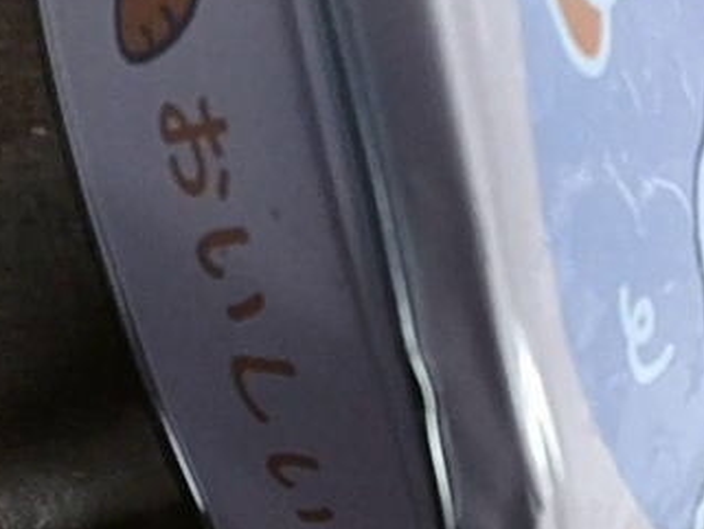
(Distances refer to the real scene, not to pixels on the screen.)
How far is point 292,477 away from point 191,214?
30 mm

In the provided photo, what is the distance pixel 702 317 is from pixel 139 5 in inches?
3.01

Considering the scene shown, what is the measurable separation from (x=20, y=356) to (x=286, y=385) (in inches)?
1.44

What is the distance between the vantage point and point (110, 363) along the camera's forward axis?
95mm

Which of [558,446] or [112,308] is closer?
[558,446]

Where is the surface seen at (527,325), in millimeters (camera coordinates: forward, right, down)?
(58, 14, 5)

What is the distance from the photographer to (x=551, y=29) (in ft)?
0.198

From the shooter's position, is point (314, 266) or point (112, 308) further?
point (112, 308)

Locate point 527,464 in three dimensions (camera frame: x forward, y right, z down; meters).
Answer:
(0.060, 0.015, 0.017)

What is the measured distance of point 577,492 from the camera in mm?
65

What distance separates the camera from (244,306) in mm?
73

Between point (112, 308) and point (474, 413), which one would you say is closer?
point (474, 413)

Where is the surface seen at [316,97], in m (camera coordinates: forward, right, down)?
(0.059, -0.003, -0.013)

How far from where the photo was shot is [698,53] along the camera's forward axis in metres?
0.085

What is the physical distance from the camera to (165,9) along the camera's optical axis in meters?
0.067

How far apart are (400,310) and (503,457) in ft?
0.051

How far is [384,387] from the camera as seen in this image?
2.56 inches

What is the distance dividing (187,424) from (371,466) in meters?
0.029

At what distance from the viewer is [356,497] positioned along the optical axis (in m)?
0.073

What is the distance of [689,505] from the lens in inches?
3.47
